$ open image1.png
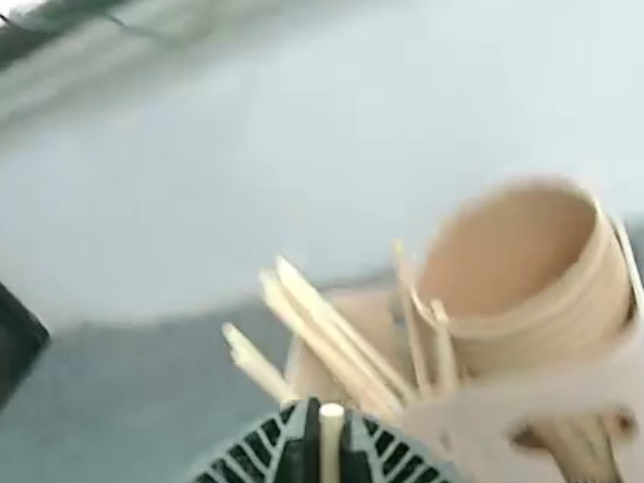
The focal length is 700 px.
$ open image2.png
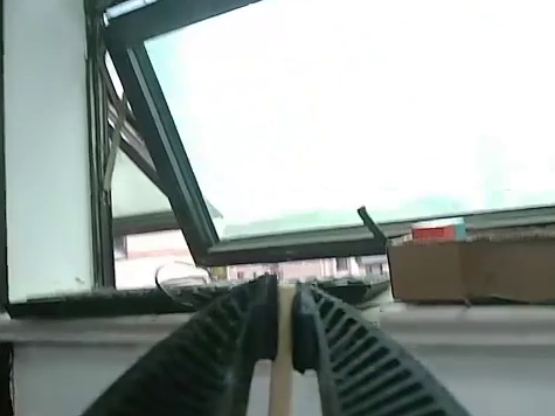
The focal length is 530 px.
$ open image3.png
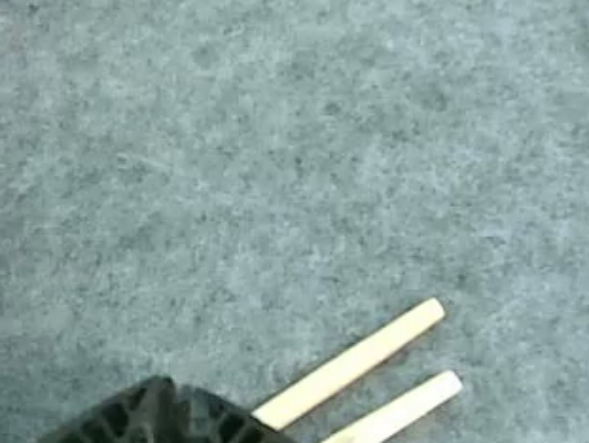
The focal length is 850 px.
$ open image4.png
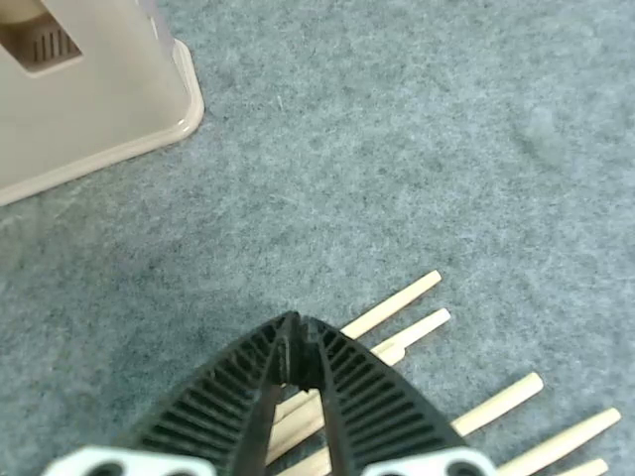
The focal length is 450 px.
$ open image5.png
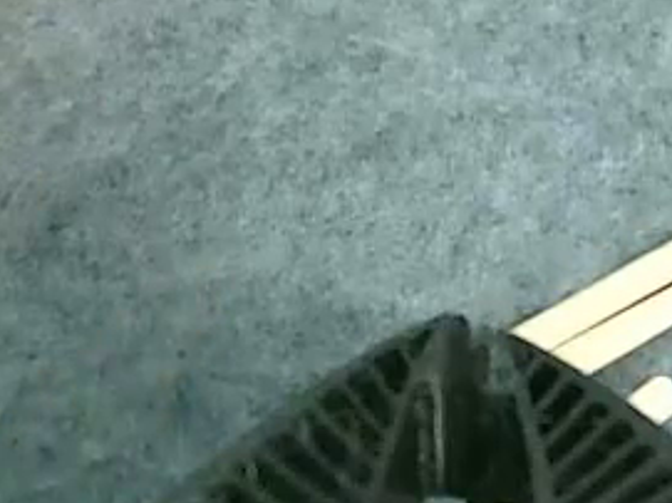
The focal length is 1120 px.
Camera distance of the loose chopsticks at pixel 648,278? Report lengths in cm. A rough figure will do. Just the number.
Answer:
17
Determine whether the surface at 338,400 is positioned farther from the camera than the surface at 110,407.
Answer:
no
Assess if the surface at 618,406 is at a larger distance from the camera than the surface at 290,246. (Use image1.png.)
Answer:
no
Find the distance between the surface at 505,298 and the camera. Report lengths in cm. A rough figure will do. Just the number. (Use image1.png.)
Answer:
29
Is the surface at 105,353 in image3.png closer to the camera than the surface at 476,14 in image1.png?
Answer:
yes
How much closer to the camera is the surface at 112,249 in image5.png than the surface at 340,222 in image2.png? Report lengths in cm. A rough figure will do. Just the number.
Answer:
68
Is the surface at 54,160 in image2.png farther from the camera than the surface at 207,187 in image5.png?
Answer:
yes
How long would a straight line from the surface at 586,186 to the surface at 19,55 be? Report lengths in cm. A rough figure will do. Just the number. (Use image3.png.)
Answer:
14
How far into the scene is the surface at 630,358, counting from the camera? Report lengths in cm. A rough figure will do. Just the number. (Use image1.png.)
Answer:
23
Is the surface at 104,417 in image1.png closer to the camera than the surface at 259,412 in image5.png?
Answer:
no
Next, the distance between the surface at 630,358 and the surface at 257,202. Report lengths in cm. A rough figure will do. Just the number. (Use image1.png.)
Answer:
40
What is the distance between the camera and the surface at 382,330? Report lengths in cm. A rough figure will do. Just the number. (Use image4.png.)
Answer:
17
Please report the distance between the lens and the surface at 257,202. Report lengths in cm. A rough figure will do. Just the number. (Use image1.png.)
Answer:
59
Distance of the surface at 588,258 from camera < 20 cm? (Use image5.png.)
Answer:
yes
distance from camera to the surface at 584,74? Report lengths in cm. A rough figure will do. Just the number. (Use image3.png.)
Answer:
20
